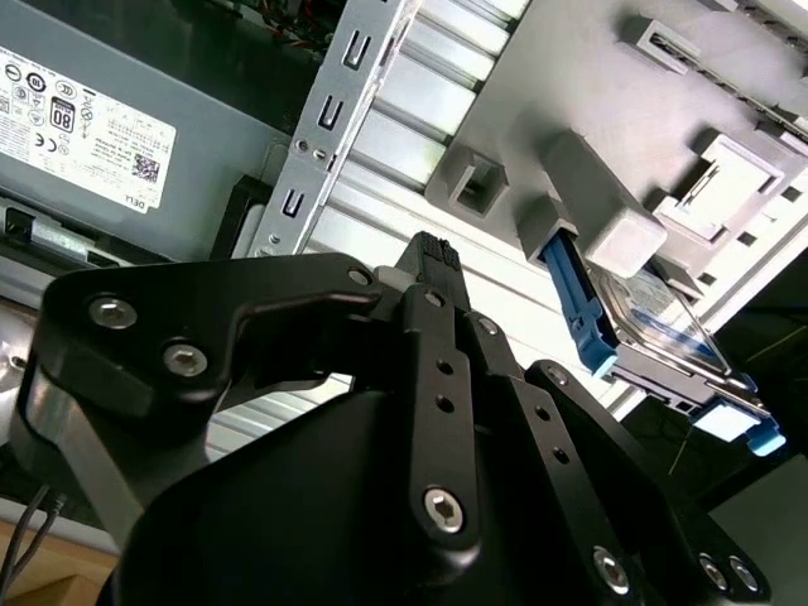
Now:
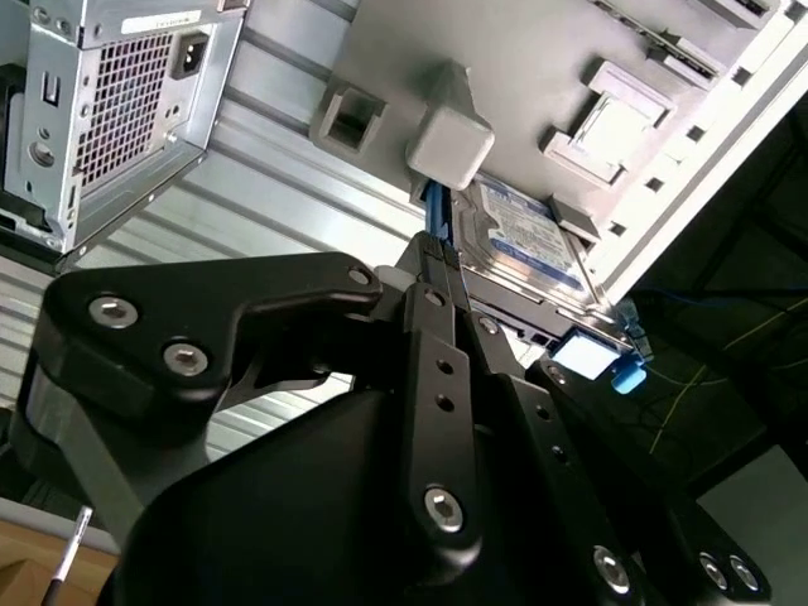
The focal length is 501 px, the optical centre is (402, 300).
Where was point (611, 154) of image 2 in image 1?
[715, 216]
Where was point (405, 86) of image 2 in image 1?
[523, 151]
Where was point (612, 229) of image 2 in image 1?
[702, 278]
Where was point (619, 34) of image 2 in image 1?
[731, 108]
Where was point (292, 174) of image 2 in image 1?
[402, 228]
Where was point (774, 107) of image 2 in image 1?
out of view
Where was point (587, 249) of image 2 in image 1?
[692, 305]
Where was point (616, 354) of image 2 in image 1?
[756, 420]
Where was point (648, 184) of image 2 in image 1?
[740, 239]
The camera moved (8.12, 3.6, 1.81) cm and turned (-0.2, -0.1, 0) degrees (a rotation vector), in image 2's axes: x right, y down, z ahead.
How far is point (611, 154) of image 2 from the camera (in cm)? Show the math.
In image 1: (715, 216)
Lens distortion: small
With the camera's turn undone = (715, 216) rotated by (0.2, 0.1, 0) degrees = (716, 214)
Parallax in x = 716 - 611 = 105 px
Pixels from centre = 716 - 402 = 314 px
Depth = (focal length × move right - pixels from centre × move ahead) / parallax = (501 × 8.12 - 314 × 1.81) / 105 = (4068.12 - 568.34) / 105 = 3499.78 / 105 = 33.3 cm
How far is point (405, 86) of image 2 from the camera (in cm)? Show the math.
In image 1: (523, 151)
Lens distortion: small
With the camera's turn undone = (523, 151) rotated by (0.2, 0.1, 0) degrees = (524, 149)
Parallax in x = 524 - 405 = 119 px
Pixels from centre = 524 - 402 = 122 px
Depth = (focal length × move right - pixels from centre × move ahead) / parallax = (501 × 8.12 - 122 × 1.81) / 119 = (4068.12 - 220.82) / 119 = 3847.3 / 119 = 32.3 cm
